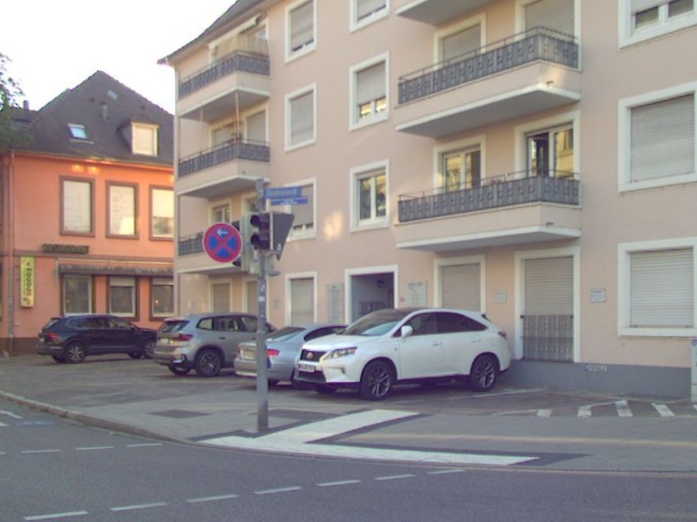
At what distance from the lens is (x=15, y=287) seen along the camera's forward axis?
115ft

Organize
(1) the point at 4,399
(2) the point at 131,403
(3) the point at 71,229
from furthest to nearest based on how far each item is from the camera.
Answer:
(3) the point at 71,229 → (1) the point at 4,399 → (2) the point at 131,403

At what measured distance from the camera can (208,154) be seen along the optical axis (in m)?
30.7

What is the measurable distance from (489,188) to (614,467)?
8.99 meters

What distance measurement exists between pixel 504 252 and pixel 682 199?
14.3 ft

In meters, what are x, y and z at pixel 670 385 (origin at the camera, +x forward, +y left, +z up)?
(15.27, -5.76, -2.18)

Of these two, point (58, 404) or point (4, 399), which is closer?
point (58, 404)

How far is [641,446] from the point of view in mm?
10344

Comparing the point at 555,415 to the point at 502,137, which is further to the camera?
the point at 502,137

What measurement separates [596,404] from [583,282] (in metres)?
3.09

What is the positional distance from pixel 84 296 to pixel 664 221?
29.4m

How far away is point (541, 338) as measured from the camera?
1789cm

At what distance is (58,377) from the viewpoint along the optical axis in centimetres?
2441

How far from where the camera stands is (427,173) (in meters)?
20.9

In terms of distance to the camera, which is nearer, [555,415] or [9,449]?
[9,449]

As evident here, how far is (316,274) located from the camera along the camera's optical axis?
24.8 meters

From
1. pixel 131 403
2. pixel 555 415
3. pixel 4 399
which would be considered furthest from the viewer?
pixel 4 399

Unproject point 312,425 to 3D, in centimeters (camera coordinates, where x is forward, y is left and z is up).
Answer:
(1272, 54, -240)

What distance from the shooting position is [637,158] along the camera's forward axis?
1619 cm

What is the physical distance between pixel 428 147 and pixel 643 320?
719cm

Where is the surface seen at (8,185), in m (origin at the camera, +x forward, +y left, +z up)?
(35.30, 13.94, 2.97)

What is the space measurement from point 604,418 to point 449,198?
7.17 meters

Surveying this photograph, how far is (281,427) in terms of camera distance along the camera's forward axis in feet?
41.6
